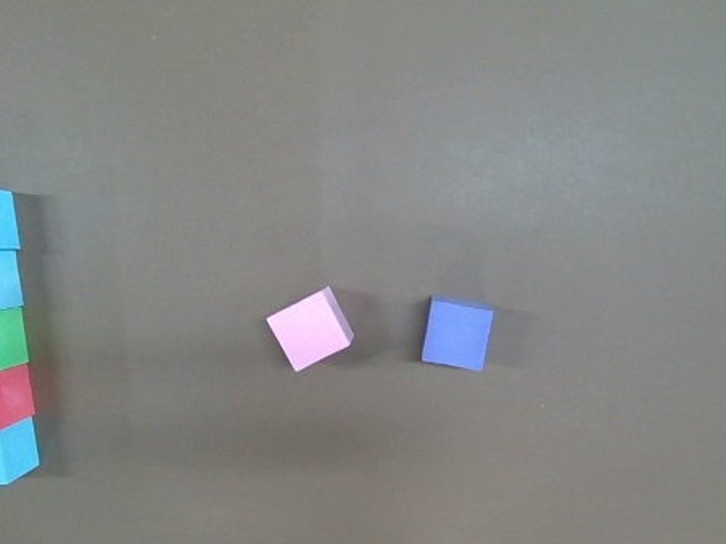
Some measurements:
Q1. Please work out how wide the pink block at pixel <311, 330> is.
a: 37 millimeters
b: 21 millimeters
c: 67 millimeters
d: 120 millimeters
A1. c

